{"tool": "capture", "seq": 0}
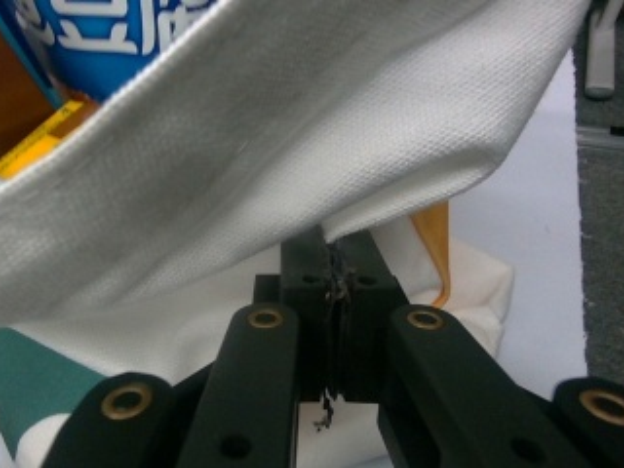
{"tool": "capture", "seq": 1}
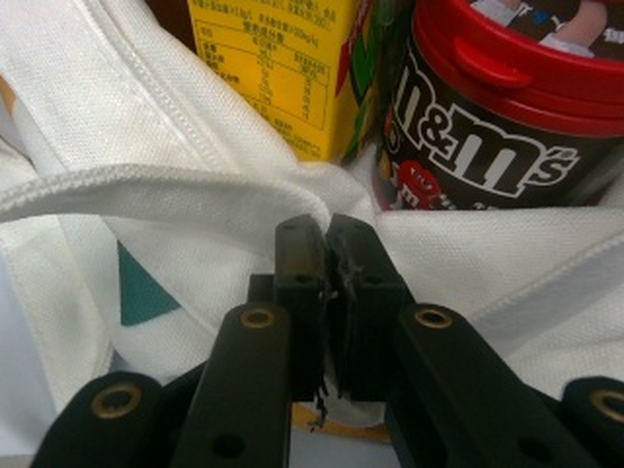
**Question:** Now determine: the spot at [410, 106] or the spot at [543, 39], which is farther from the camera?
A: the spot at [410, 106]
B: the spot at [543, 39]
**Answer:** A

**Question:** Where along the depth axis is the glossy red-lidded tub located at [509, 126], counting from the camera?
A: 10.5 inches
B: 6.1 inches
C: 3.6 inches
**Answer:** C

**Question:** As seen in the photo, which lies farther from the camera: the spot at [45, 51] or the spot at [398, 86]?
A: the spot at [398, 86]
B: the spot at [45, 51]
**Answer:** A

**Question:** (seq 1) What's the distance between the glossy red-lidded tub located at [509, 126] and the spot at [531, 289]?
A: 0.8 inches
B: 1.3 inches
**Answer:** B

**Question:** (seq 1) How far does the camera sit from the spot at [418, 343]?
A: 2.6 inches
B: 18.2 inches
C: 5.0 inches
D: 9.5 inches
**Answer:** A

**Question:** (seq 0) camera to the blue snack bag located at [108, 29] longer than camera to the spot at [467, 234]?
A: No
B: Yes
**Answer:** A

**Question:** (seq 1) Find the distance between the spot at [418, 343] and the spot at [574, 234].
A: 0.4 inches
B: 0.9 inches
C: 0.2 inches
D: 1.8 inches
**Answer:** D

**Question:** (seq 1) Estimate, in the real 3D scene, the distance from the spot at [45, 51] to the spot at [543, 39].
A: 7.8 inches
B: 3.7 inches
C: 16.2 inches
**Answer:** B

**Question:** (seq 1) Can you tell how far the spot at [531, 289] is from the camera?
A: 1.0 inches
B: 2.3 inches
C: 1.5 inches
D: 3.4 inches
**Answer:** D

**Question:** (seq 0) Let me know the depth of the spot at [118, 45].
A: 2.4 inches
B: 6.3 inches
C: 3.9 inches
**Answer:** B

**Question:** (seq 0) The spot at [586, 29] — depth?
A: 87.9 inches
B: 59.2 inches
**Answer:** B

